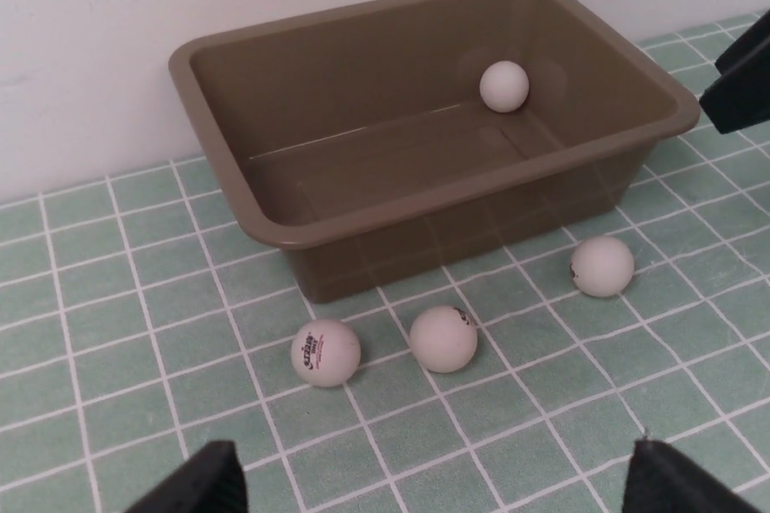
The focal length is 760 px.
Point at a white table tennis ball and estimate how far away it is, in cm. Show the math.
Pixel: (327, 352)
Edge pixels: (290, 353), (360, 353)
Apparent span = 360 - 290 = 70 px
Physical span ≈ 3.9 cm
Depth = focal length × physical span / apparent span = 760 × 3.9 / 70 = 42.3 cm
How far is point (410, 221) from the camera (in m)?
0.44
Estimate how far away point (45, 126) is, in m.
0.53
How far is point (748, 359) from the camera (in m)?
0.47
